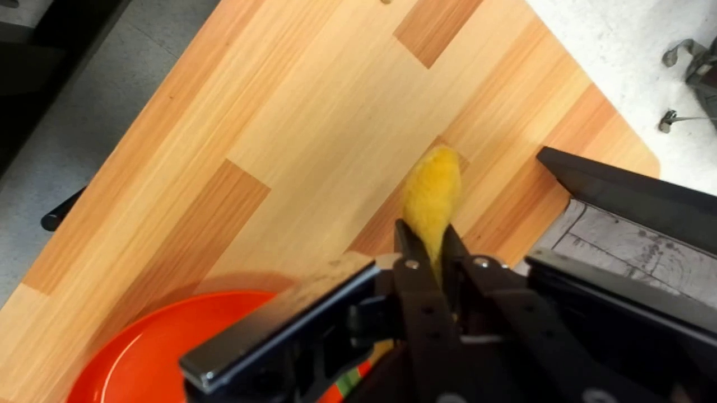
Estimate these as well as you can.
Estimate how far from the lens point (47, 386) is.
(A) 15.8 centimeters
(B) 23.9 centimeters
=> B
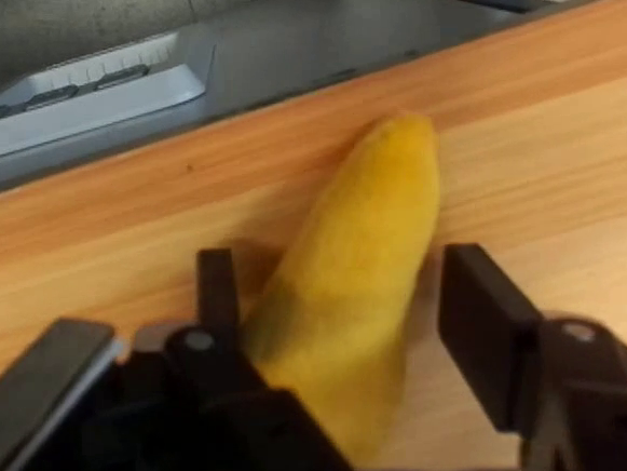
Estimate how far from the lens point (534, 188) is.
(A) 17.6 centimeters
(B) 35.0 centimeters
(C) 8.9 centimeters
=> A
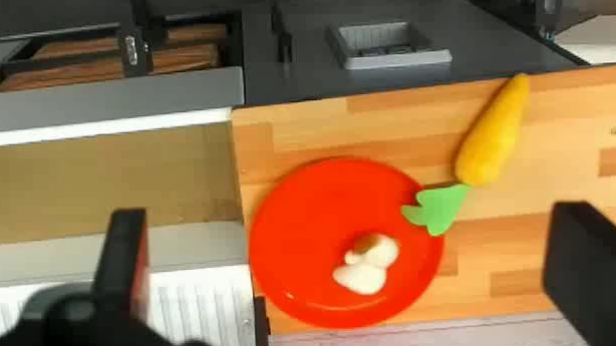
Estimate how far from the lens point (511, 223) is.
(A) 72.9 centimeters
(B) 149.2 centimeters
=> A
